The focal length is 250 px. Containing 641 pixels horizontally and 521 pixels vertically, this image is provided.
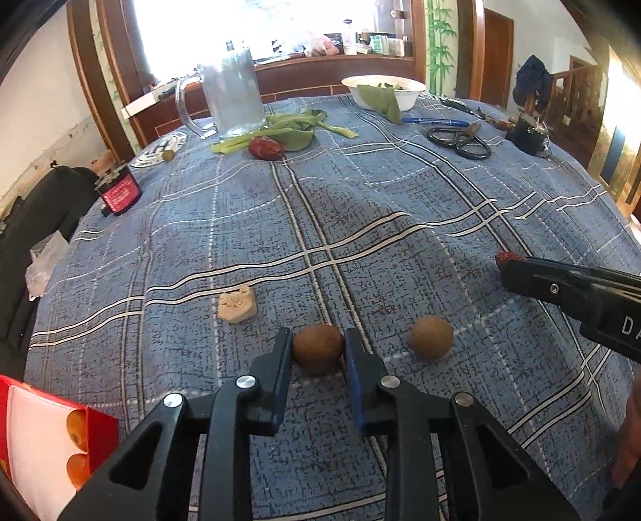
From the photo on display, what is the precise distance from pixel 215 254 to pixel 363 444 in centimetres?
15.9

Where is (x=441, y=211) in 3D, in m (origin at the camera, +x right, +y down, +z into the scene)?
(0.102, -0.050, 0.183)

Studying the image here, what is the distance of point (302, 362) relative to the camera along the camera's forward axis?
0.107m

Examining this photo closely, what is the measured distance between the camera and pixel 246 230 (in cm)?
19.1

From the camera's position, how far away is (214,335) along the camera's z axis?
0.449ft

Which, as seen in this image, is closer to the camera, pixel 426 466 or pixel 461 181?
pixel 426 466

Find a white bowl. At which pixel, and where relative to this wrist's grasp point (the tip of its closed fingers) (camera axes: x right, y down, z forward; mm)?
[408, 99], offset (151, -320, 188)

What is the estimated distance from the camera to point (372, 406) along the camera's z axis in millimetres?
70

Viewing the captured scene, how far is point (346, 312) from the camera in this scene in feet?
0.456

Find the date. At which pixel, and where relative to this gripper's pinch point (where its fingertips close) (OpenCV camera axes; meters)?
[501,256], offset (0.109, -0.044, -0.014)

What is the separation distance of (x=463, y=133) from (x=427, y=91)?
77.1cm

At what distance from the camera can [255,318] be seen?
142 mm

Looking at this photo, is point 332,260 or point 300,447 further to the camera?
point 332,260

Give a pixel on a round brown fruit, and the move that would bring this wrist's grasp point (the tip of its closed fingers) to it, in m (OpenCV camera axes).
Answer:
[319,353], offset (0.001, 0.001, -0.025)

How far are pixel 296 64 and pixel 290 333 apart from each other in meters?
0.867

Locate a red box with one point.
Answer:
(60, 449)

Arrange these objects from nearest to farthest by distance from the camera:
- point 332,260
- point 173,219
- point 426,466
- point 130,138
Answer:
point 426,466
point 332,260
point 173,219
point 130,138

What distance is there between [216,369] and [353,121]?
36.4cm

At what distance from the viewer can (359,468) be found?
8.7cm

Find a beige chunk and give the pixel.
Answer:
(236,306)

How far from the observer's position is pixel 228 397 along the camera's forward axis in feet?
0.223

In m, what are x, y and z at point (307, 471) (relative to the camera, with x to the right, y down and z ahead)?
(-0.005, 0.094, 0.088)

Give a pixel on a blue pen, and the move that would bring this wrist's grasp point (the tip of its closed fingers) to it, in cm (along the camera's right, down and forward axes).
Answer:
[434,120], offset (18.6, -27.5, 17.8)
